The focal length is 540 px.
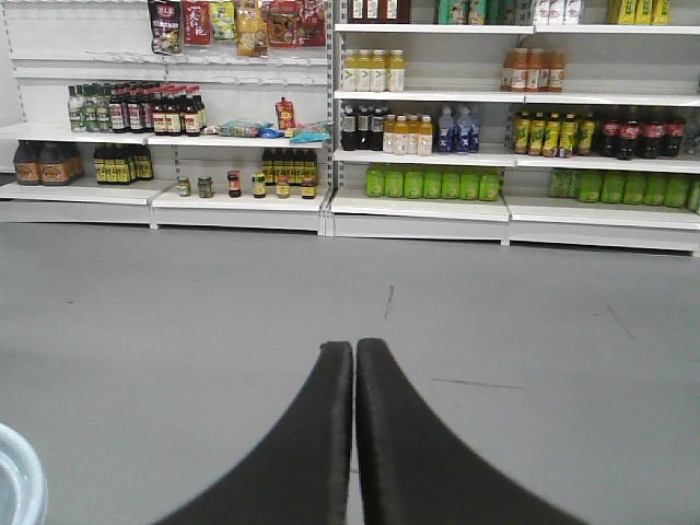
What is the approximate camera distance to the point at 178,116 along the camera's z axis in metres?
2.801

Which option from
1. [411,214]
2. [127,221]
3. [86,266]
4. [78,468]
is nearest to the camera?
[78,468]

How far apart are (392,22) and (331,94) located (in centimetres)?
55.4

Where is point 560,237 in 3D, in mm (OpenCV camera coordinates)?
(1051, -35, 2667)

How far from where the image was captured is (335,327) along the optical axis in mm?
1978

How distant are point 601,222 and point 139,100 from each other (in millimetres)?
2397

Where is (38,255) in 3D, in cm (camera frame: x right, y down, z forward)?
(-144.7, 4.9, 258.7)

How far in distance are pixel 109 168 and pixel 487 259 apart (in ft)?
6.958

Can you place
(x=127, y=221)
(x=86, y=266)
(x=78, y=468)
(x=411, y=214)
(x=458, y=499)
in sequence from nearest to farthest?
(x=458, y=499)
(x=78, y=468)
(x=86, y=266)
(x=411, y=214)
(x=127, y=221)

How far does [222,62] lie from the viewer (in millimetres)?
2937

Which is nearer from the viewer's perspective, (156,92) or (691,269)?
(691,269)

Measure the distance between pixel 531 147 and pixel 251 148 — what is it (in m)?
1.501

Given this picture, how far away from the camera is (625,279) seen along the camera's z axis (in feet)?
7.798

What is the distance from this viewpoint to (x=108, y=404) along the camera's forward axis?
1574 mm

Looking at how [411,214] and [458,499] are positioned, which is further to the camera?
[411,214]

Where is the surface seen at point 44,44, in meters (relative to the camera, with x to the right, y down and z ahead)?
(-1.666, -1.112, 3.032)

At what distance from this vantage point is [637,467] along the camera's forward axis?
1356mm

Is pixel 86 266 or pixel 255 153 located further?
pixel 255 153

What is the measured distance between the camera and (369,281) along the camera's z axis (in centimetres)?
233.5

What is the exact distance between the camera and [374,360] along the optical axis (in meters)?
0.106

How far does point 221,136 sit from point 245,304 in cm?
111.6

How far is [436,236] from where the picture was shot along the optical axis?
275.3 cm

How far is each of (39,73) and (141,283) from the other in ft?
5.248
